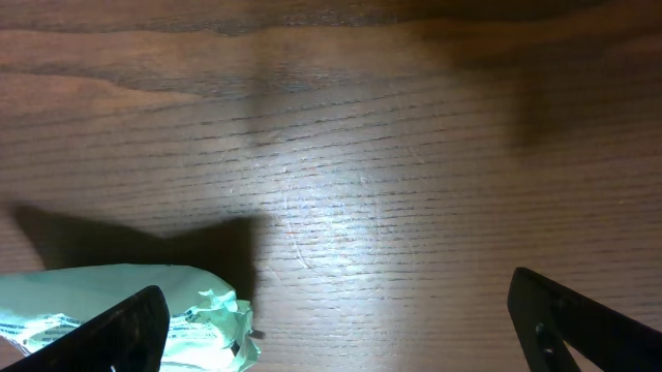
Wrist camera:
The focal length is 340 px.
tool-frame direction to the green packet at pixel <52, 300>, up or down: Down.
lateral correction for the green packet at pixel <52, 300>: Left: 11 cm.
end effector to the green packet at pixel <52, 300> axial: 3 cm.
